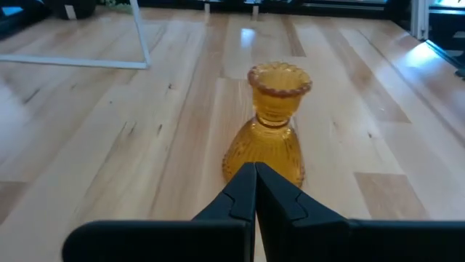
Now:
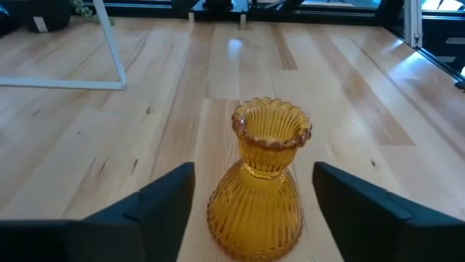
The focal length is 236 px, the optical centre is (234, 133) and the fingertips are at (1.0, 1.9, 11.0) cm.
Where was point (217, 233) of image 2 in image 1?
[230, 178]
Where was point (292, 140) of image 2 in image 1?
[296, 89]
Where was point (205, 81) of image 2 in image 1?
[220, 64]
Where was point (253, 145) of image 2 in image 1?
[264, 93]
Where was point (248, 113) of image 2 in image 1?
[260, 73]
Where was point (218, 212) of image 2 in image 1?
[231, 163]
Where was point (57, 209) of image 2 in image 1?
[97, 160]
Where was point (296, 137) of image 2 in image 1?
[299, 88]
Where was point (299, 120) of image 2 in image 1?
[302, 78]
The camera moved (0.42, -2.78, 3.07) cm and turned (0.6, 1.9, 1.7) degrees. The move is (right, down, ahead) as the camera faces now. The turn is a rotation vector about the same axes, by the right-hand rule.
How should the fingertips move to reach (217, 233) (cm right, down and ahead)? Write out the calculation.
In image 1: (230, 178)
Lens distortion: small
With the camera's turn undone = (230, 178) rotated by (-0.6, -1.9, -1.7) degrees = (224, 181)
Shift in y = 181 - 233 = -52 px
Pixels from centre = 181 - 133 = 48 px
Depth = (focal length * move down - pixels from centre * move ahead) / shift = (236 * (-2.78) - 48 * 3.07) / (-52) = (-656.08 - 147.36) / (-52) = -803.44 / (-52) = 15.5 cm
Right of the camera = (x - centre x) * depth / focal length = (217 - 234) * 15.5 / 236 = -1.1 cm
Down from the camera = (y - centre y) * depth / focal length = (233 - 133) * 15.5 / 236 = 6.6 cm
Offset = (right, down, depth) - fingertips = (-1.1, 6.6, 15.5) - (1.0, 1.9, 11.0) = (-2.1, 4.7, 4.5) cm
Between the fingers? no
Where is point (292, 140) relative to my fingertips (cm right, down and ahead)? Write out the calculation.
In image 1: (296, 89)
Lens distortion: small
With the camera's turn undone = (296, 89) rotated by (-0.6, -1.9, -1.7) degrees = (286, 90)
Shift in y = 90 - 140 = -50 px
Pixels from centre = 90 - 133 = -43 px
Depth = (focal length * move down - pixels from centre * move ahead) / shift = (236 * (-2.78) - (-43) * 3.07) / (-50) = (-656.08 - (-132.01)) / (-50) = -524.07 / (-50) = 10.5 cm
Right of the camera = (x - centre x) * depth / focal length = (292 - 234) * 10.5 / 236 = 2.6 cm
Down from the camera = (y - centre y) * depth / focal length = (140 - 133) * 10.5 / 236 = 0.3 cm
Offset = (right, down, depth) - fingertips = (2.6, 0.3, 10.5) - (1.0, 1.9, 11.0) = (1.6, -1.6, -0.5) cm
Between the fingers? maybe
